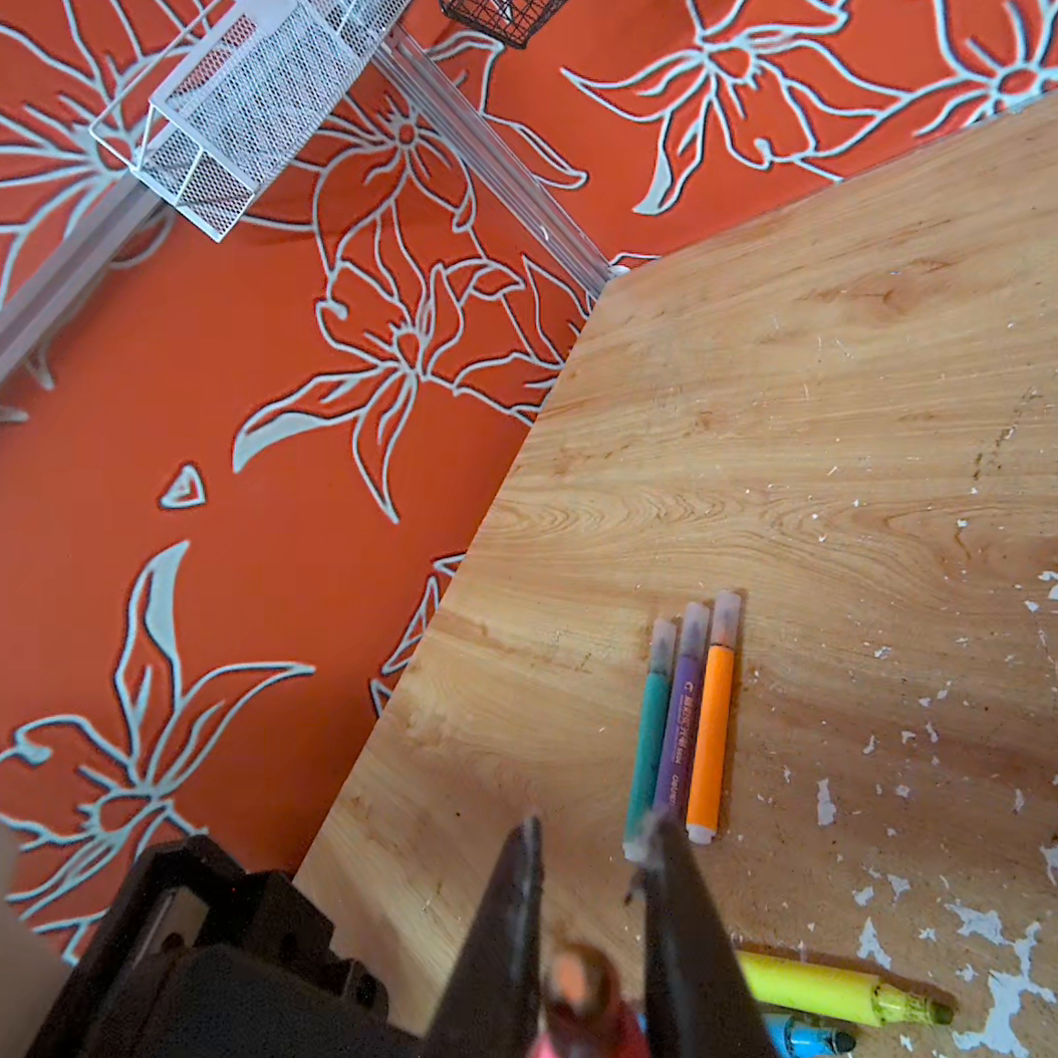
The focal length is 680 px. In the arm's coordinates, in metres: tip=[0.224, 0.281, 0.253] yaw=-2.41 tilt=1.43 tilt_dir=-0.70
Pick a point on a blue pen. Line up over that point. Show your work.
Blue pen: at (801, 1040)
Spot straight below the gripper: (587, 856)
Offset right in the image ≈ -0.100 m (measured parallel to the ground, though from here the point appears right of the landing spot)
Offset up in the image ≈ 0.035 m (measured parallel to the ground, though from here the point appears below the landing spot)
Image right, in the arm's axes = (cos(yaw), sin(yaw)) = (cos(-2.41), sin(-2.41)) = (-0.744, -0.668)
Image up, in the arm's axes = (-sin(yaw), cos(yaw)) = (0.668, -0.744)
Move = offset right × image right + offset up × image up = -0.100 × (-0.744, -0.668) + 0.035 × (0.668, -0.744) = (0.098, 0.041) m
New position = tip + move = (0.224, 0.281) + (0.098, 0.041) = (0.322, 0.322) m
Distance to move = √(0.098² + 0.041²) = 0.106 m
Already lined up (within 0.02 m)? 0.106 ≥ 0.02, so no
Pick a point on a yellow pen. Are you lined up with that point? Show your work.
Yellow pen: at (841, 995)
Spot straight below the gripper: (587, 856)
Offset right in the image ≈ -0.079 m (measured parallel to the ground, though from here the point appears right of the landing spot)
Offset up in the image ≈ 0.044 m (measured parallel to the ground, though from here the point appears below the landing spot)
Image right, in the arm's axes = (cos(yaw), sin(yaw)) = (cos(-2.41), sin(-2.41)) = (-0.744, -0.668)
Image up, in the arm's axes = (-sin(yaw), cos(yaw)) = (0.668, -0.744)
Move = offset right × image right + offset up × image up = -0.079 × (-0.744, -0.668) + 0.044 × (0.668, -0.744) = (0.088, 0.020) m
New position = tip + move = (0.224, 0.281) + (0.088, 0.020) = (0.312, 0.301) m
Distance to move = √(0.088² + 0.020²) = 0.090 m
Lined up (within 0.02 m)? 0.090 ≥ 0.02, so no
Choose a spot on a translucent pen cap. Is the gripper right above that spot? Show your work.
Translucent pen cap: at (728, 609)
Spot straight below the gripper: (587, 856)
Offset right in the image ≈ -0.093 m (measured parallel to the ground, though from here the point appears right of the landing spot)
Offset up in the image ≈ 0.234 m
Image right, in the arm's axes = (cos(yaw), sin(yaw)) = (cos(-2.41), sin(-2.41)) = (-0.744, -0.668)
Image up, in the arm's axes = (-sin(yaw), cos(yaw)) = (0.668, -0.744)
Move = offset right × image right + offset up × image up = -0.093 × (-0.744, -0.668) + 0.234 × (0.668, -0.744) = (0.226, -0.112) m
New position = tip + move = (0.224, 0.281) + (0.226, -0.112) = (0.450, 0.169) m
Distance to move = √(0.226² + (-0.112)²) = 0.252 m
Lined up (within 0.02 m)? 0.252 ≥ 0.02, so no
